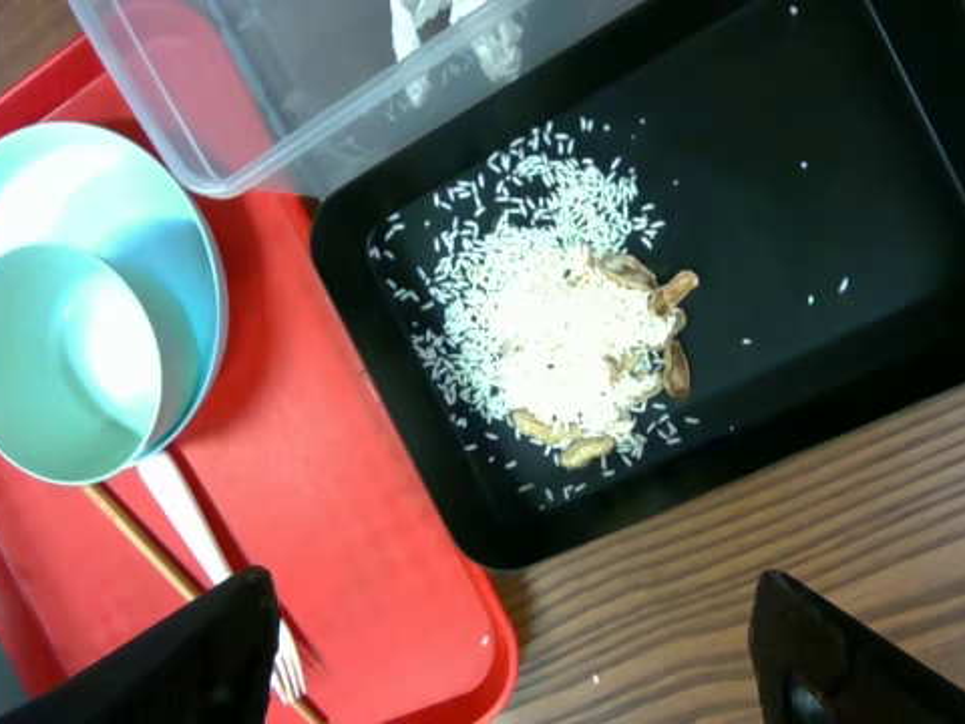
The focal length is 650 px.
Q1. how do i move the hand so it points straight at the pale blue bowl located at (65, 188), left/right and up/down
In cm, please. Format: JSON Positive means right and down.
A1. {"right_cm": -24.4, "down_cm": -1.1}

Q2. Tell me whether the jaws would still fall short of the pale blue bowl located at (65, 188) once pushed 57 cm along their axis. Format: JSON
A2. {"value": false}

